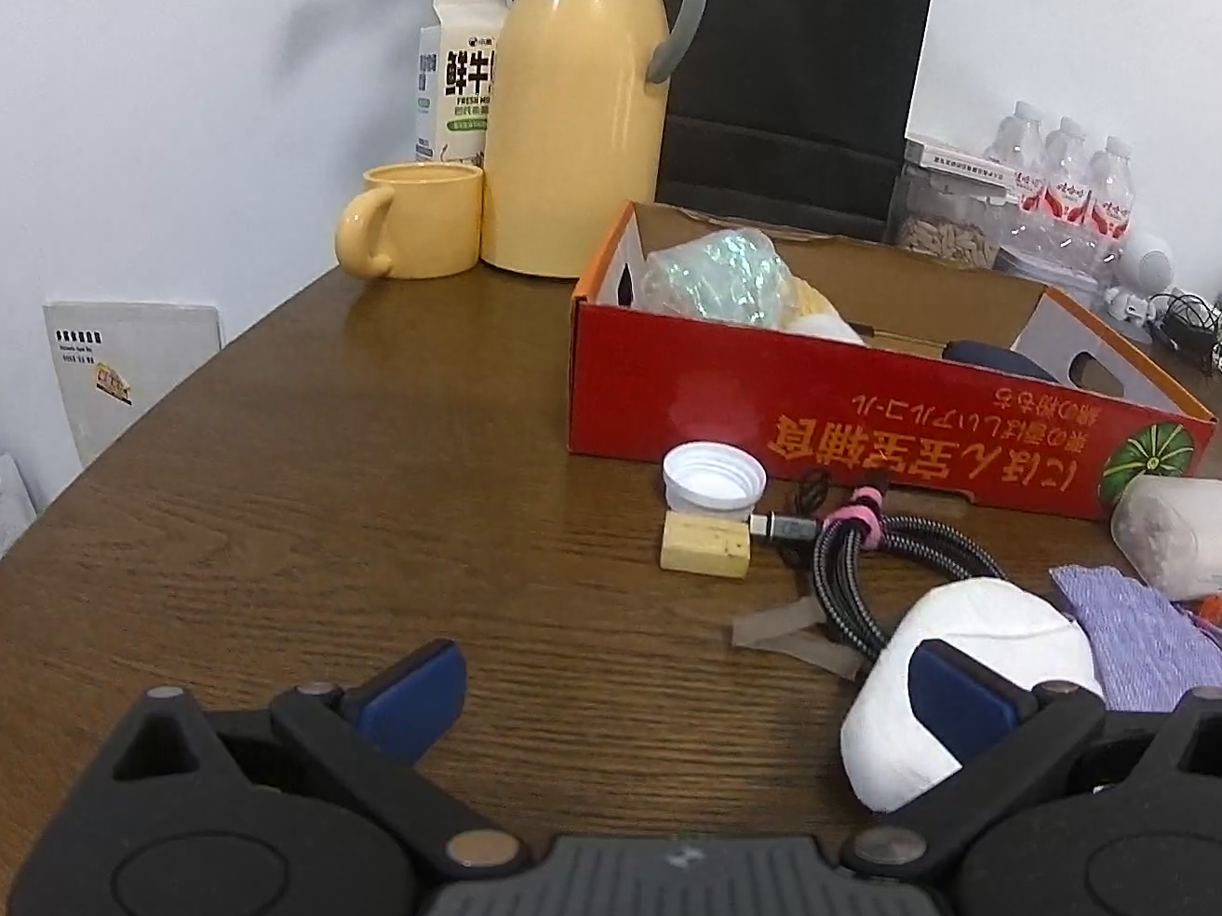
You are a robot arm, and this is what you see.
Q: Rebuilding this photo as paper cutout layers, should the yellow mug be placed behind the yellow block at <694, 543>?
A: yes
Q: If you rescaled a life-size picture of the yellow thermos jug to the real size of the white bottle cap at <710, 479>, would it get bigger?
A: no
Q: If the white bottle cap at <710, 479> and the yellow mug swapped places, would the white bottle cap at <710, 479> end up farther right in the picture?
A: no
Q: Which of the yellow thermos jug or the white bottle cap at <710, 479> would a compact lightbox more easily hold for photographing?
A: the white bottle cap
Q: Starting from the middle of the photo, should the arm slide left or right to avoid the yellow mug?
A: right
